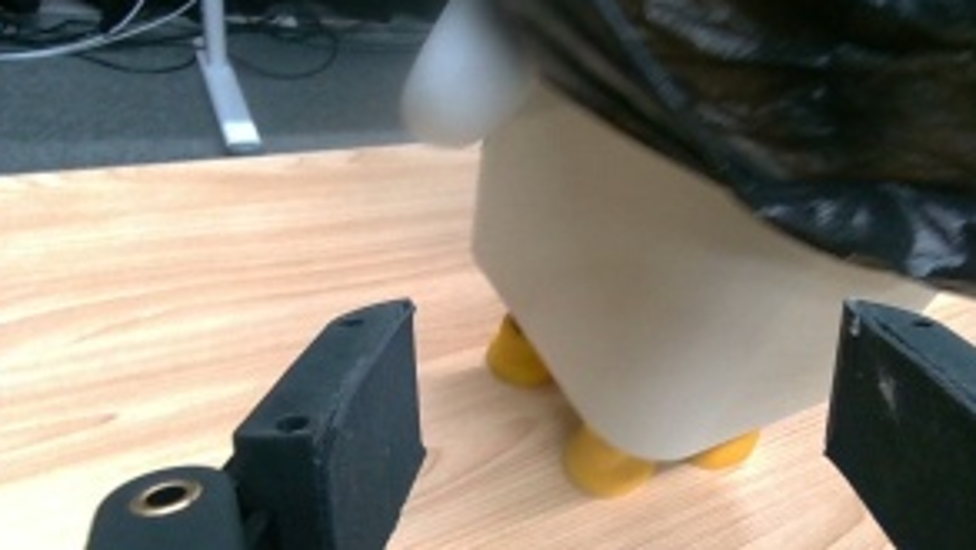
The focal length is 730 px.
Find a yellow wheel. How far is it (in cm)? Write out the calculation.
Location: (607, 471)
Edges: (568, 450), (636, 486)
Apparent size = √((636 - 568)² + (486 - 450)²) = 77 px
Physical size ≈ 3.4 cm
Distance from the camera = focal length · physical size / apparent size = 730 · 3.4 / 77 = 32.2 cm
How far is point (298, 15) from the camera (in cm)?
196.6
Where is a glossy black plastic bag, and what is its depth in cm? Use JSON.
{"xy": [934, 75], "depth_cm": 12.9}
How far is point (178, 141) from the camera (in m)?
1.463
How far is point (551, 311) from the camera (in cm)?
25.5
